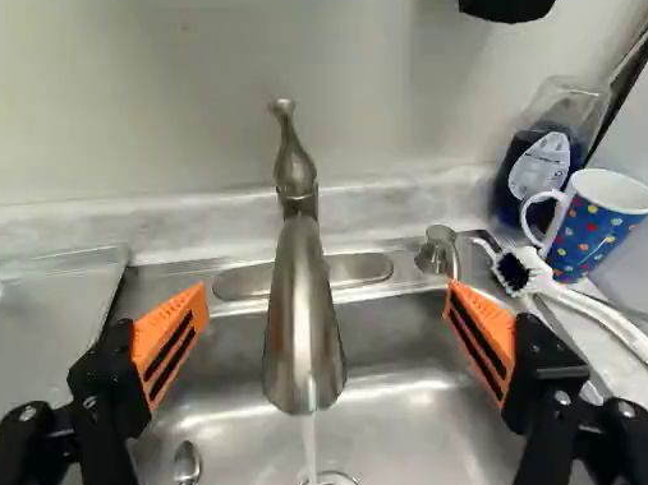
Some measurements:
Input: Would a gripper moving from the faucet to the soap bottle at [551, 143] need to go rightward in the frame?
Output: yes
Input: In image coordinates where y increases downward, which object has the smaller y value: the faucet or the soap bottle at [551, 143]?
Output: the soap bottle
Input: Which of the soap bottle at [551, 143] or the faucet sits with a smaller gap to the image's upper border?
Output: the soap bottle
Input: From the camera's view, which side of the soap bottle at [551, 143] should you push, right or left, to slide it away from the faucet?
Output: left
